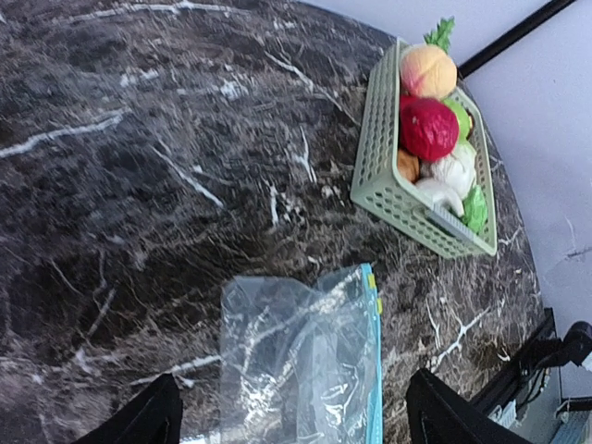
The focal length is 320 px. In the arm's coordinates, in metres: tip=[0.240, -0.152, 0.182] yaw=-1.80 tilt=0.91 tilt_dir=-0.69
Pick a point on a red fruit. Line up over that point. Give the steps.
Red fruit: pixel (428, 122)
Going straight down, the gripper lands at: (190, 359)
Error right in the picture ≈ 0.190 m
Error up in the picture ≈ 0.219 m
Picture right, in the arm's axes = (cos(yaw), sin(yaw)) = (cos(-1.80), sin(-1.80)) = (-0.227, -0.974)
Picture up, in the arm's axes = (-sin(yaw), cos(yaw)) = (0.974, -0.227)
Move = error right * picture right + error up * picture up = 0.190 * (-0.227, -0.974) + 0.219 * (0.974, -0.227) = (0.170, -0.235) m
New position = tip + move = (0.240, -0.152) + (0.170, -0.235) = (0.410, -0.387) m
Distance to move = sqrt(0.170^2 + (-0.235)^2) = 0.290 m
Lined up before the move (within 0.02 m)? 0.290 >= 0.02, so no
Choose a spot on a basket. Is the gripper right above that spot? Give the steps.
Basket: pixel (381, 190)
Going straight down, the gripper lands at: (190, 359)
Error right in the picture ≈ 0.171 m
Error up in the picture ≈ 0.164 m
Picture right, in the arm's axes = (cos(yaw), sin(yaw)) = (cos(-1.80), sin(-1.80)) = (-0.227, -0.974)
Picture up, in the arm's axes = (-sin(yaw), cos(yaw)) = (0.974, -0.227)
Move = error right * picture right + error up * picture up = 0.171 * (-0.227, -0.974) + 0.164 * (0.974, -0.227) = (0.121, -0.204) m
New position = tip + move = (0.240, -0.152) + (0.121, -0.204) = (0.361, -0.356) m
Distance to move = sqrt(0.121^2 + (-0.204)^2) = 0.237 m
Lined up (within 0.02 m)? 0.237 >= 0.02, so no
